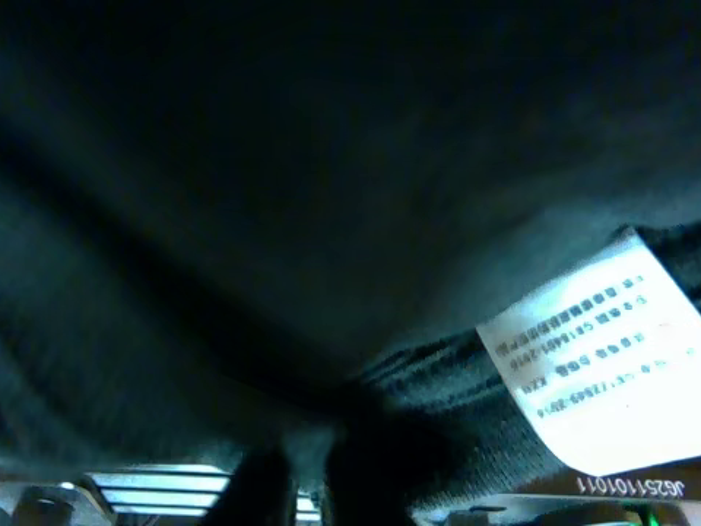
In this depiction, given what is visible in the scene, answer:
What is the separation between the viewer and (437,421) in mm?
97

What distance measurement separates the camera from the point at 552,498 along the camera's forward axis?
0.183 m

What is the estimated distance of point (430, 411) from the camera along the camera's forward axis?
0.096 meters

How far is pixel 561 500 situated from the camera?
184 millimetres
